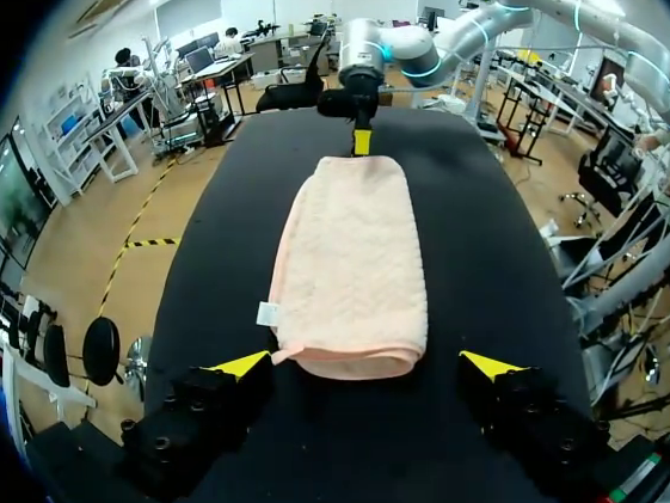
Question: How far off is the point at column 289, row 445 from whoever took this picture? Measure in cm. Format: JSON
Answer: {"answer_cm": 22.2}

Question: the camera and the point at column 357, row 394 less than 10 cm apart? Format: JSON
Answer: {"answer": false}

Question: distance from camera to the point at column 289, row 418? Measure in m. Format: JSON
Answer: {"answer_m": 0.241}

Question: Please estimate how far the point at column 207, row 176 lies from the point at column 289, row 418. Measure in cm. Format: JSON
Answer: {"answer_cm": 179.9}

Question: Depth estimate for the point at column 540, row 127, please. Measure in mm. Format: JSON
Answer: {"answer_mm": 1479}

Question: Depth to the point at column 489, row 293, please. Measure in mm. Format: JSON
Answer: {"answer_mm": 312}

